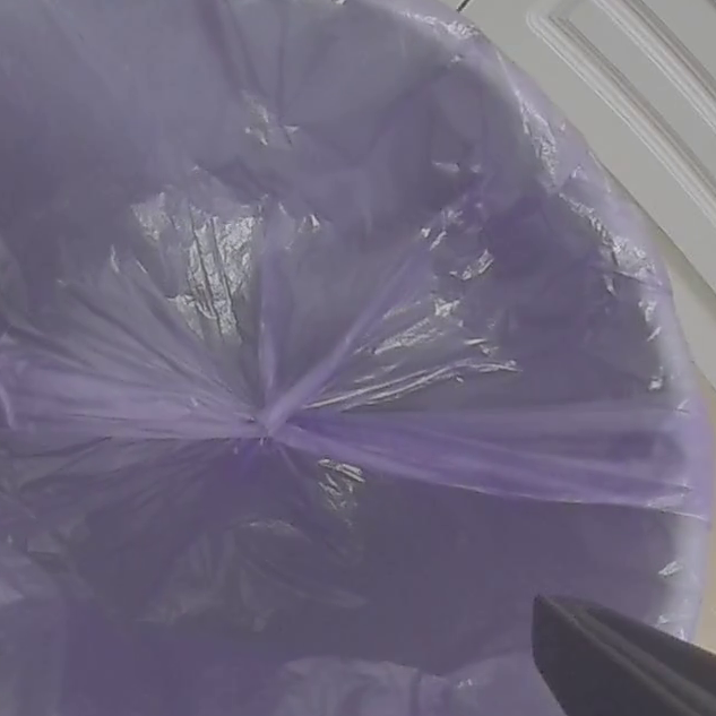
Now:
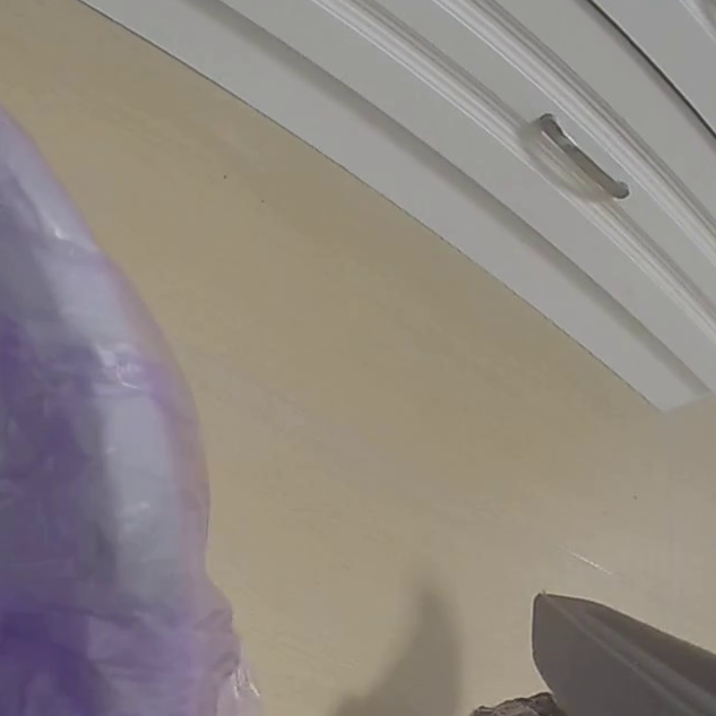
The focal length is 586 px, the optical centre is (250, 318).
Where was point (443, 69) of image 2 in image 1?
[692, 169]
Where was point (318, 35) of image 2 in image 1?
[592, 121]
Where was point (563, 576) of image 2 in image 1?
[708, 633]
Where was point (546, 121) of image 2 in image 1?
out of view
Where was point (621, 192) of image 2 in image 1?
out of view
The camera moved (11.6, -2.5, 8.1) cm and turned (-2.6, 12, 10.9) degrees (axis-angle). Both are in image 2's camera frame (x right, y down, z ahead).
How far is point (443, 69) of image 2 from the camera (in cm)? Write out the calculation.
Match in image 1: (692, 169)
Lens distortion: too large to triangulate
Depth: about 43.9 cm
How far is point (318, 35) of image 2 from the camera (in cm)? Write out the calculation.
Match in image 1: (592, 121)
Lens distortion: too large to triangulate
Depth: about 44.7 cm
